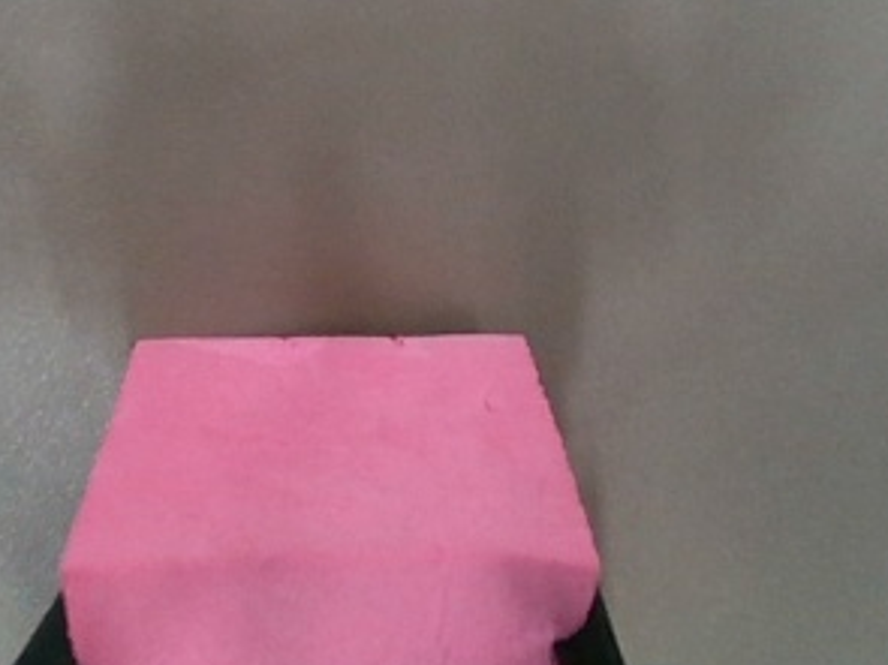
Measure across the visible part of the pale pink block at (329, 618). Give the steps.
Actual span ≈ 5.6 cm
Edge pixels: (70, 618), (582, 618)
Span in pixels = 582 - 70 = 512 px
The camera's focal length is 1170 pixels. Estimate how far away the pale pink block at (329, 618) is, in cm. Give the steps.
Depth = focal length × actual span / span in pixels = 1170 × 5.6 / 512 = 12.8 cm
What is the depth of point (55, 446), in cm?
17.8
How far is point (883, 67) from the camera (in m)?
0.18
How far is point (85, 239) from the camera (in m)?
0.17
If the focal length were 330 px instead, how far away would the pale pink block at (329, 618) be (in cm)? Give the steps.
Depth = focal length × actual span / span in pixels = 330 × 5.6 / 512 = 3.6 cm
